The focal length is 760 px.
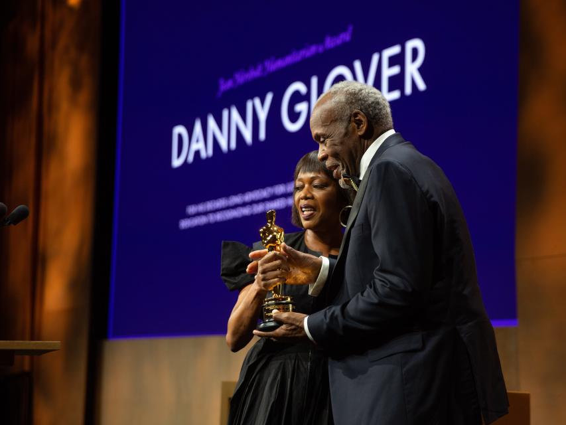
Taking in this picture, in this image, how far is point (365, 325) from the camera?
1762 millimetres

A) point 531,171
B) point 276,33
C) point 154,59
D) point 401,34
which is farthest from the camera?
point 154,59

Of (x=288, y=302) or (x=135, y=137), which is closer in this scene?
(x=288, y=302)

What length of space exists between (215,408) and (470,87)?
273 centimetres

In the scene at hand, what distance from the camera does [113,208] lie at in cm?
612

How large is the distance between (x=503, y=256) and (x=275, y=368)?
1.29 metres

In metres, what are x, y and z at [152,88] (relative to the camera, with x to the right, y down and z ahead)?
(-0.98, -0.93, 5.76)

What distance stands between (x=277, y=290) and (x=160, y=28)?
4042mm

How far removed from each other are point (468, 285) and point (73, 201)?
4.95 meters

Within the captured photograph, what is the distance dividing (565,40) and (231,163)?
238 cm

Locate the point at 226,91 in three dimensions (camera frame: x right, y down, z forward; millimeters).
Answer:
(-371, -792, 5019)

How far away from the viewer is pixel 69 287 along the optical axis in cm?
618

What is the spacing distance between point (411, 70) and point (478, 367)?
2.23 m

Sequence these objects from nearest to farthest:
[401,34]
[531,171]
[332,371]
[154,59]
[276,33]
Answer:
[332,371], [531,171], [401,34], [276,33], [154,59]

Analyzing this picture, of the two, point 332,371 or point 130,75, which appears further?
point 130,75

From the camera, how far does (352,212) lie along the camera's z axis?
1.93 meters

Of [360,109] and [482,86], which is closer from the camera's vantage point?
[360,109]

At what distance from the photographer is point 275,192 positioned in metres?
4.43

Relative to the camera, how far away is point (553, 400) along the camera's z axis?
9.52ft

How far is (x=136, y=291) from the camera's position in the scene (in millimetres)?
5665

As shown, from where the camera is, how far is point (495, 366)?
1803 millimetres

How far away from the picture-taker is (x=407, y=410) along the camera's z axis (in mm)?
1698

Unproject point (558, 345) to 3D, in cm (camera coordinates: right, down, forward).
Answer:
(106, 51, 292)
